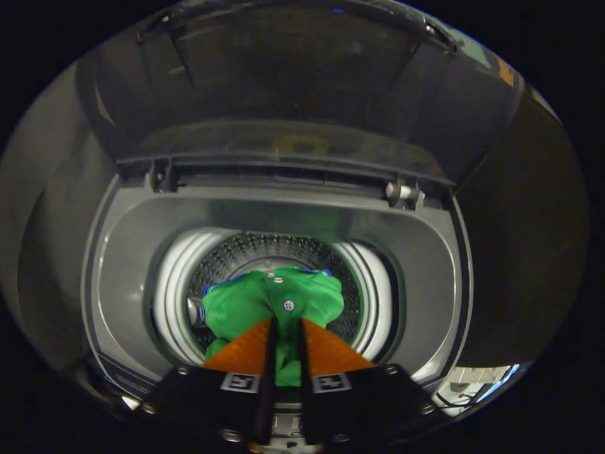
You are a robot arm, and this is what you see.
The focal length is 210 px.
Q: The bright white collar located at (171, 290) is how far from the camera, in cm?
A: 19.3 centimetres.
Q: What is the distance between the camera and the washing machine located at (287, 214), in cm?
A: 18.2 centimetres.
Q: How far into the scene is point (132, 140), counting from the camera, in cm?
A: 11.9 centimetres.
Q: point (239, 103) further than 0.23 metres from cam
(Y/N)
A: N.
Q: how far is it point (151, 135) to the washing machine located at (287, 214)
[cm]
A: 14.9 centimetres.
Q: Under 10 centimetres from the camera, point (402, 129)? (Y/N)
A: N.
